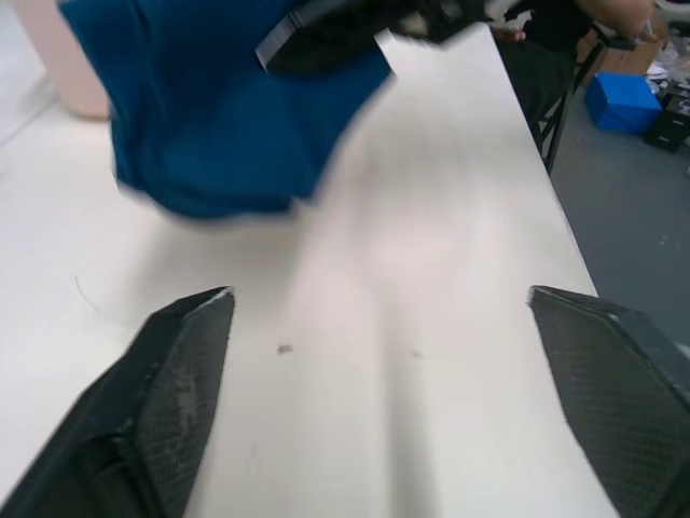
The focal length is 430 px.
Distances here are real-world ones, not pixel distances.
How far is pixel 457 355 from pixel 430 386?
2.2 centimetres

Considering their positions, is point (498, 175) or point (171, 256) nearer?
point (171, 256)

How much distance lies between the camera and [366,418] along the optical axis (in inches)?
6.88

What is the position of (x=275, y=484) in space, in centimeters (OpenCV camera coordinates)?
(-2.6, 8.3, 15.6)

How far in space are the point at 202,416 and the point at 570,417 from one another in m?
0.071

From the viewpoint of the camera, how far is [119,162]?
156 millimetres

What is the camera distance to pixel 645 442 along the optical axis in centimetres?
6.3

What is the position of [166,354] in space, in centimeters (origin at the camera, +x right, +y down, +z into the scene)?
(-2.7, 1.5, 6.5)

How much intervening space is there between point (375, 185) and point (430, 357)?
0.134 metres

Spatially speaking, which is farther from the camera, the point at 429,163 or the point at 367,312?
the point at 429,163

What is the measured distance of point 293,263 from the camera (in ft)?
0.765

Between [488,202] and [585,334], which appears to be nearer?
[585,334]

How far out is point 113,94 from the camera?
0.448 ft

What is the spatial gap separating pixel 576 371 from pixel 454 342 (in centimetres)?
12.2

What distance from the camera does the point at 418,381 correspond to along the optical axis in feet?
0.612

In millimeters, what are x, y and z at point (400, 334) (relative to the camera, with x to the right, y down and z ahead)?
(26, 37, 205)

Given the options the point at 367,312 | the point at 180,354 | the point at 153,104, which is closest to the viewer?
the point at 180,354

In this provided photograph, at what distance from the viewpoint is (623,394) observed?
67 mm

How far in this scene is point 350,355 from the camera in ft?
0.642

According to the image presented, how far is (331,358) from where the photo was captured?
194 mm

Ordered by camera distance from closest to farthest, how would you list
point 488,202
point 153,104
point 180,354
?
point 180,354 < point 153,104 < point 488,202

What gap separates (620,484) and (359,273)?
170mm

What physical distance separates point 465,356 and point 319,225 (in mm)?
113
